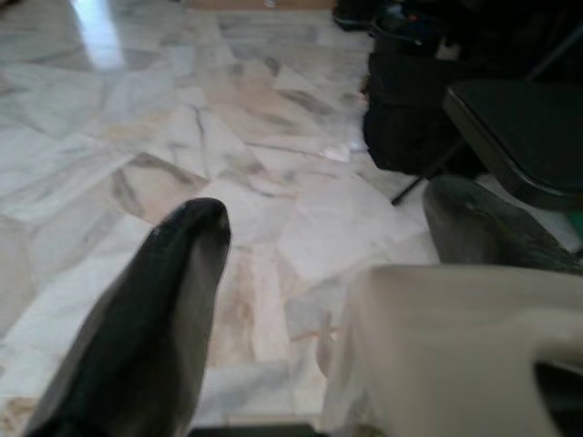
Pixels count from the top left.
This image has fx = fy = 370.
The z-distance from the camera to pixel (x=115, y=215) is one thousand twenty-two millimetres.
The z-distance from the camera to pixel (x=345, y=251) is nine hundred forty-eight millimetres.
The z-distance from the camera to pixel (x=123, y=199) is one thousand sixty-four millimetres.
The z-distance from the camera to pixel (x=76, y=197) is one thousand seventy millimetres.
